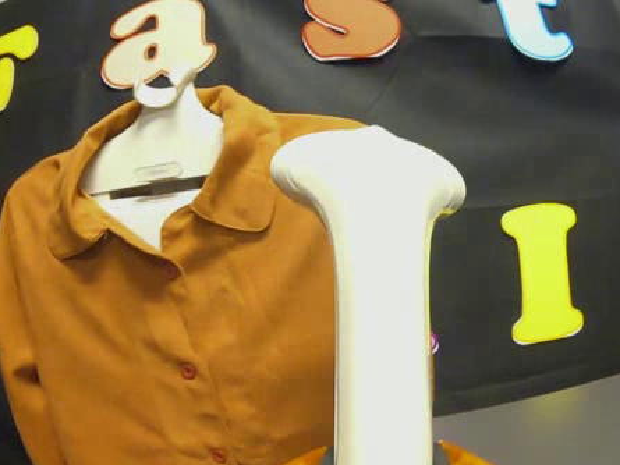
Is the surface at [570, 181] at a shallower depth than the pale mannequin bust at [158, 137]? no
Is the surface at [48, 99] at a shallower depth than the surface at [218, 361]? no
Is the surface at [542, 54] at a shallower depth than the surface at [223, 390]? no
